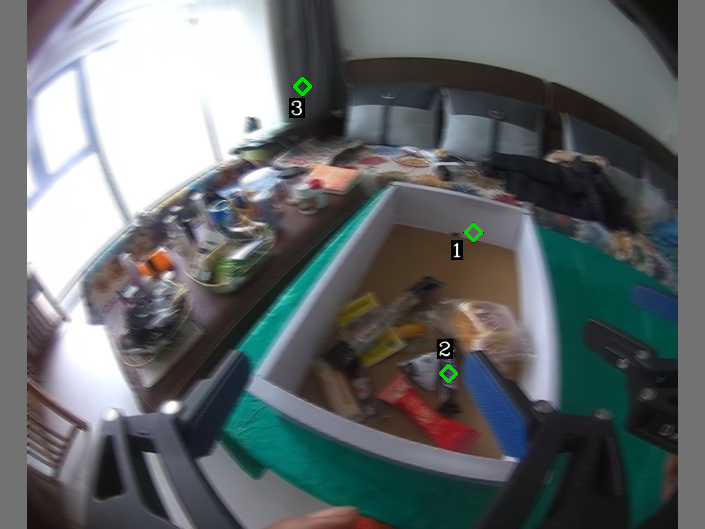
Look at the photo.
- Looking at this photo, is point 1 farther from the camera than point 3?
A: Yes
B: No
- B
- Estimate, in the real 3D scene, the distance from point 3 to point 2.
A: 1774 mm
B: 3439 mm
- A
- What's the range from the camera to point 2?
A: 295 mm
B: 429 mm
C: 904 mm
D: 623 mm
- A
